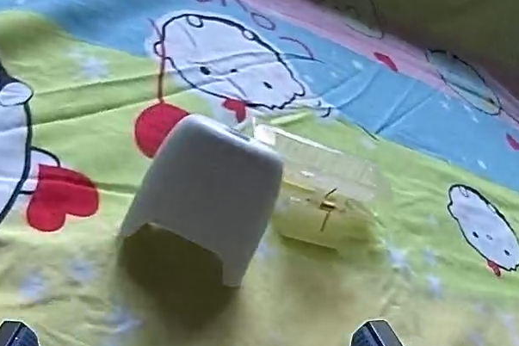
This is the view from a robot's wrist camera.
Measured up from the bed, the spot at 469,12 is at 5cm.
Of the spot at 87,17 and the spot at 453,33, the spot at 87,17 is lower.
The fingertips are 6cm off the bed.
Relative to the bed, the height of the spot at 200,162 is 4cm.
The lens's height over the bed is 17cm.
